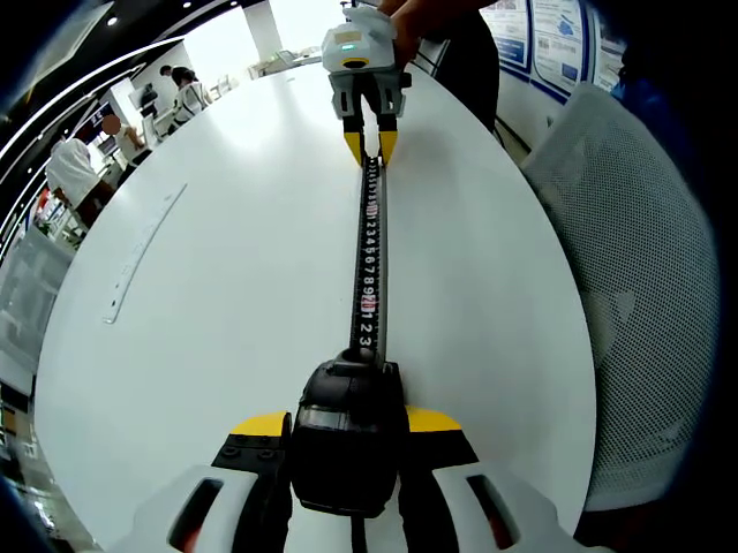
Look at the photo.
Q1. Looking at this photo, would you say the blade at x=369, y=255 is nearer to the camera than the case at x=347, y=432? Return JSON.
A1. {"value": false}

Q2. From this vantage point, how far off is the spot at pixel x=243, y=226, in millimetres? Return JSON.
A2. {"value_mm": 268}

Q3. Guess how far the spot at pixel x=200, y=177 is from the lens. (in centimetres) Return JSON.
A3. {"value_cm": 37}

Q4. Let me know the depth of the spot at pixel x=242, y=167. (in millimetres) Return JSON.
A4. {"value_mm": 351}

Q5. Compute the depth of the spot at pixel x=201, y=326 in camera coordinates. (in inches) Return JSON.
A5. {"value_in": 8}

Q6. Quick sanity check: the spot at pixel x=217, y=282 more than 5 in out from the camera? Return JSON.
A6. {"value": true}

